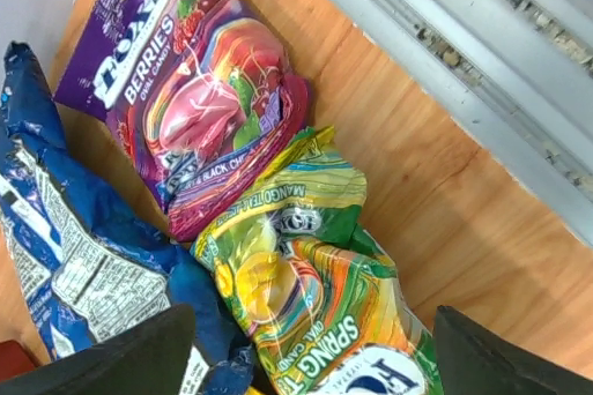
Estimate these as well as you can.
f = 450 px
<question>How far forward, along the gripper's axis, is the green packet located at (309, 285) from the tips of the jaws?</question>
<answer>1.5 in.</answer>
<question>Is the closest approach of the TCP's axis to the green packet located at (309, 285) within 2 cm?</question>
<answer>No.</answer>
